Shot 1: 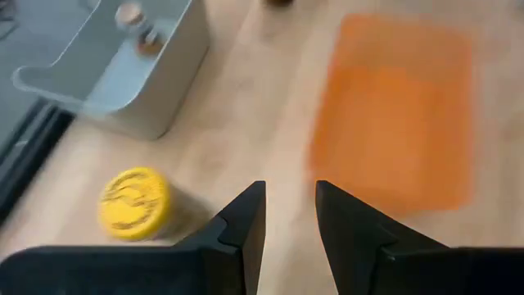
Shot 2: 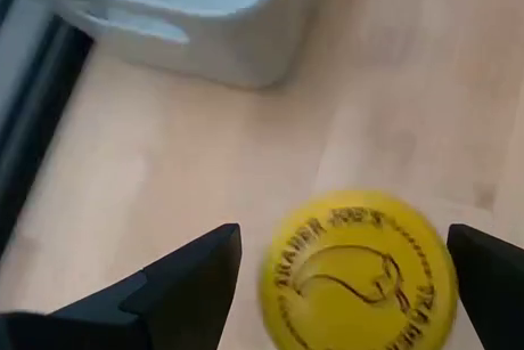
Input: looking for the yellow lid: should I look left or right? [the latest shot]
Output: Right.
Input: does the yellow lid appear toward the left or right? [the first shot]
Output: Left.
